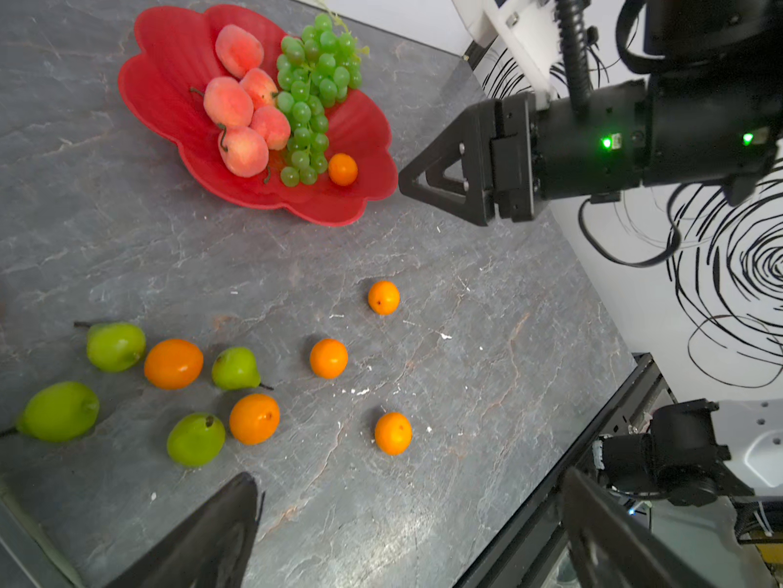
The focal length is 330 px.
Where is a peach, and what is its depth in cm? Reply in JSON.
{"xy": [240, 50], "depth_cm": 33.0}
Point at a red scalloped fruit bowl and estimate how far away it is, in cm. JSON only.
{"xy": [174, 64], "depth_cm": 30.8}
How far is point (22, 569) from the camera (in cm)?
16.7
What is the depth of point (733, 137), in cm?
15.9
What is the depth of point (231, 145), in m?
0.299
